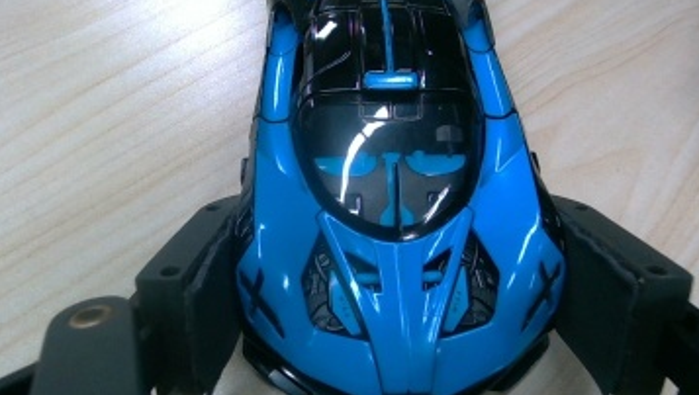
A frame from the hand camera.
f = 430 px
**Question:** i need the depth for the toy car @ [390, 204]
(1) 7.8 cm
(2) 13.7 cm
**Answer:** (1)

**Question:** So how far away from us is the point at [562, 24] in this picture?
(1) 31.7 cm
(2) 15.6 cm
**Answer:** (2)

**Question:** What is the Euclidean distance between the toy car @ [390, 204] and the point at [175, 0]?
(1) 27.9 cm
(2) 13.7 cm
**Answer:** (2)

**Question:** what is distance between the point at [226, 135] and the point at [562, 24]
(1) 12.8 cm
(2) 27.1 cm
(3) 6.0 cm
**Answer:** (1)

**Question:** How far does the point at [226, 135] lie from the point of view of this shot?
(1) 13.0 cm
(2) 22.3 cm
(3) 7.6 cm
**Answer:** (1)

**Question:** Roughly how far is the point at [351, 120] from the point at [609, 276] in the actual scene?
(1) 2.4 cm
(2) 5.2 cm
**Answer:** (2)

**Question:** Tell me the depth offset from the point at [351, 120] to the point at [175, 0].
(1) 4.6 cm
(2) 2.6 cm
(3) 8.1 cm
(4) 14.4 cm
**Answer:** (3)

**Question:** I want to know how far the point at [212, 307] is from the camera.
(1) 7.1 cm
(2) 15.5 cm
**Answer:** (1)

